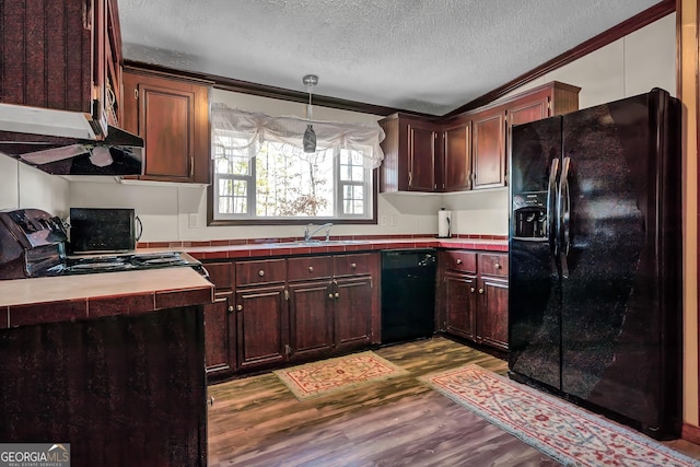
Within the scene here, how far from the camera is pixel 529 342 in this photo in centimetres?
262

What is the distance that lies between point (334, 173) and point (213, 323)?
6.30 feet

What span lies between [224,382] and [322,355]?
78cm

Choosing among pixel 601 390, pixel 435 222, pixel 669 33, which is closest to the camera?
pixel 601 390

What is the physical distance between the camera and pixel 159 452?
1174 mm

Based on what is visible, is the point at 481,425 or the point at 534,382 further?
the point at 534,382

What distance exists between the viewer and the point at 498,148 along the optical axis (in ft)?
11.6

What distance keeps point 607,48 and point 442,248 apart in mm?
2060

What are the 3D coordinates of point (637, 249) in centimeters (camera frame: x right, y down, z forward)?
(153, 9, 208)

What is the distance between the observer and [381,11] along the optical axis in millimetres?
2570

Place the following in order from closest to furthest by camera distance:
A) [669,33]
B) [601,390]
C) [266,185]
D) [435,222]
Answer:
[601,390] < [669,33] < [266,185] < [435,222]

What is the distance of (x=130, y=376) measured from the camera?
1.15 metres

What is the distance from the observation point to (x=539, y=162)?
2.54 metres

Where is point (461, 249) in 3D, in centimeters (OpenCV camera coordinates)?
(100, 15, 351)

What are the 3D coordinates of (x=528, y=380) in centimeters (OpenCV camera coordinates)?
(121, 99, 266)

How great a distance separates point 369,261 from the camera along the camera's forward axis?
3.40m

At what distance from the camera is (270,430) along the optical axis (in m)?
2.13

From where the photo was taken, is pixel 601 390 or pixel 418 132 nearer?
pixel 601 390

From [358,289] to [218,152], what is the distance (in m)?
1.65

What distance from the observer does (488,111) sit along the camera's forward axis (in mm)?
3609

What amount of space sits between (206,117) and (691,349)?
3.35 metres

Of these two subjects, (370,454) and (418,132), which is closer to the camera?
(370,454)

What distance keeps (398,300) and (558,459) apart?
1.86 metres
